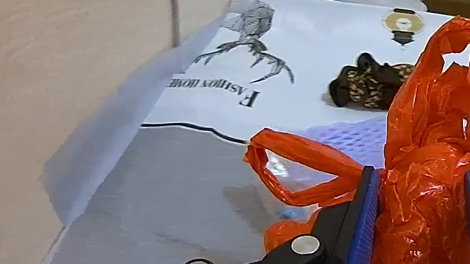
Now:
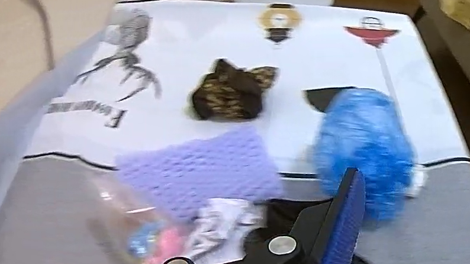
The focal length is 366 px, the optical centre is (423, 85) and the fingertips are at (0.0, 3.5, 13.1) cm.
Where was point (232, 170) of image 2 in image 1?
[379, 152]
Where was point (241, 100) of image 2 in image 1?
[381, 91]
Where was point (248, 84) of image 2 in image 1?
[392, 78]
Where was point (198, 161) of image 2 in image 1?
[345, 142]
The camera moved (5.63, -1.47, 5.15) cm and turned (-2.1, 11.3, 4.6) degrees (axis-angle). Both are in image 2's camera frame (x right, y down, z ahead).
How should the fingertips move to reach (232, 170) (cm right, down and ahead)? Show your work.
Same point in image 1: (379, 152)
Lens distortion: too large to triangulate
Depth by eye ≈ 25.9 cm
Right of the camera ≈ -15.3 cm
Down from the camera ≈ 6.8 cm
From the fingertips = (right, down, depth) - fingertips = (-15.3, 6.8, 25.9) - (0.0, 3.5, 13.1) = (-15.3, 3.3, 12.8) cm
Would closing now pinch that exact spot? no
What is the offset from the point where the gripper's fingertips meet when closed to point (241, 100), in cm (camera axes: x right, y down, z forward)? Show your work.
Same point in image 1: (381, 91)
Lens distortion: too large to triangulate
Depth by eye ≈ 31.7 cm
Right of the camera ≈ -17.2 cm
Down from the camera ≈ 1.4 cm
From the fingertips = (right, down, depth) - fingertips = (-17.2, 1.4, 31.7) - (0.0, 3.5, 13.1) = (-17.2, -2.1, 18.6) cm
Would closing now pinch that exact spot? no
